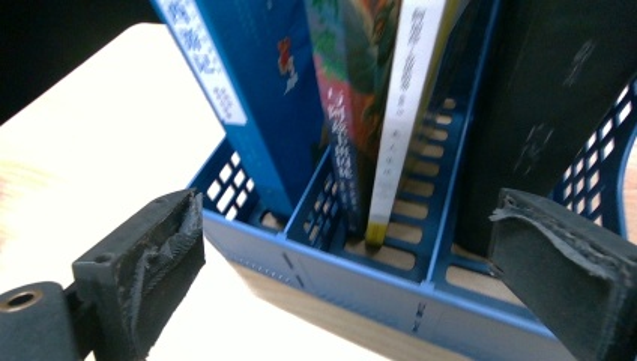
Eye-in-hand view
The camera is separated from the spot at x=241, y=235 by 20.8 cm.
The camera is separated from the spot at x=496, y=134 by 16.0 cm.
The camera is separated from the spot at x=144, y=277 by 6.6 cm.
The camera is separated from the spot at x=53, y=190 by 37.9 cm.
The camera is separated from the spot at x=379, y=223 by 23.6 cm.
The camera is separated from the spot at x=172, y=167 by 36.9 cm.
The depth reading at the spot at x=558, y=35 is 11.5 cm.
